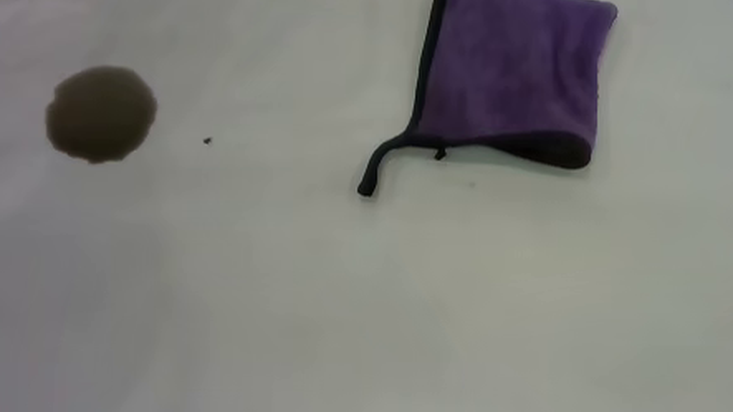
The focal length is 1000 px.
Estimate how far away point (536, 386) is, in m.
0.501
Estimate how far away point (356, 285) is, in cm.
52.5
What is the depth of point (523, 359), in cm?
50.7
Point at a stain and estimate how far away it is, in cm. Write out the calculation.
Position in the image: (101, 110)
Opposite edges: (55, 98), (148, 128)
Apparent size = sqrt((148 - 55)^2 + (128 - 98)^2) = 98 px
Physical size: about 5.8 cm
Distance from the camera = focal length * physical size / apparent size = 1000 * 5.8 / 98 = 59.2 cm
